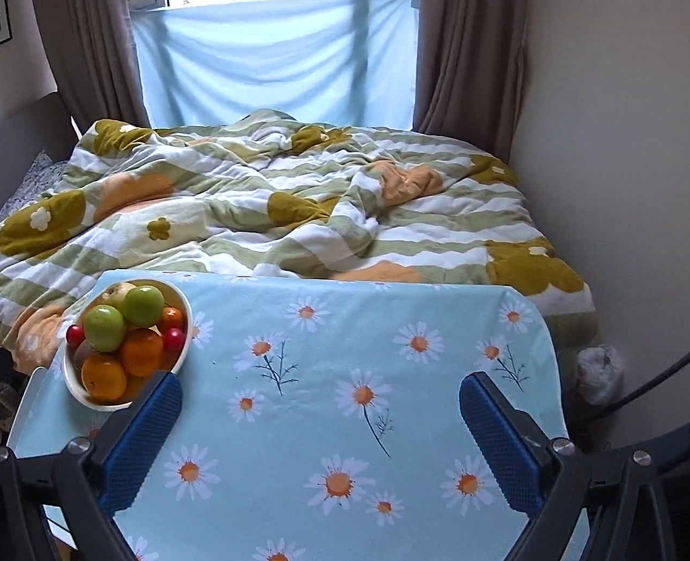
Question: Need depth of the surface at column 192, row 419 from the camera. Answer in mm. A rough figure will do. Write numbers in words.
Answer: three hundred fourteen millimetres

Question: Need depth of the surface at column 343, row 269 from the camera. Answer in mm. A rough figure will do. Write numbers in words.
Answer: seven hundred sixteen millimetres

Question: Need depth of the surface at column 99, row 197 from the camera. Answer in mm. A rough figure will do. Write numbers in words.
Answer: seven hundred fifty-two millimetres

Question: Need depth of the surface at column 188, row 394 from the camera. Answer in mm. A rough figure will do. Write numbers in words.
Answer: three hundred thirty-four millimetres

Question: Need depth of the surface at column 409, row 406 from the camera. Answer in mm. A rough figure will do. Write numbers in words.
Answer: three hundred forty-one millimetres

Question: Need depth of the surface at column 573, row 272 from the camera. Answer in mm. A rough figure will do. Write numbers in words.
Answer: five hundred eighty-three millimetres

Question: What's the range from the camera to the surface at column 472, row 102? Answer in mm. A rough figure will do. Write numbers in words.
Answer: one thousand two hundred thirteen millimetres

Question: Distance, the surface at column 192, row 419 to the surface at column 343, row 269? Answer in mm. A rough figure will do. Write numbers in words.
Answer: four hundred sixty-eight millimetres

